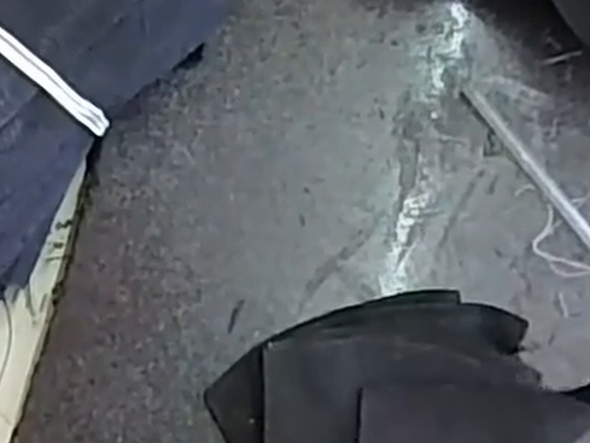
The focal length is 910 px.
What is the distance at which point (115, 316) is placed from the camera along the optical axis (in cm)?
28.7

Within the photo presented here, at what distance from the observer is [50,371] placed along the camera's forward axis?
0.932ft

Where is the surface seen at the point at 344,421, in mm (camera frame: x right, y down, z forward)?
(13, 59, 279)

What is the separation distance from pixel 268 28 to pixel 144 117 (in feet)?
0.168

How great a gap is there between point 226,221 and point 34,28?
0.304 ft

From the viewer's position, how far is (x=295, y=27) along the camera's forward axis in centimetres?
31.0

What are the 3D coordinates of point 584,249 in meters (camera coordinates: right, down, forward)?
(0.087, 0.009, 0.308)

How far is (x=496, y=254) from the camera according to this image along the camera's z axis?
0.306 m

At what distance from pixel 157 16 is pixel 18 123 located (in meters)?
0.050

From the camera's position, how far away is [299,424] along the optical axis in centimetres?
27.9

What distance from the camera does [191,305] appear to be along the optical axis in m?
0.292

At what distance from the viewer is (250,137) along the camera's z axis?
303mm

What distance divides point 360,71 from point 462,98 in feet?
0.109

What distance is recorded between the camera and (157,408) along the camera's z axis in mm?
286

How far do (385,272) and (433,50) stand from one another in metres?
0.074

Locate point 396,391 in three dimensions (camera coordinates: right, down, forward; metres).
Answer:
(0.028, 0.050, 0.283)

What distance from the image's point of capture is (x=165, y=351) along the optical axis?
0.946ft

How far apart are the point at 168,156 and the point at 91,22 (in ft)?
0.217
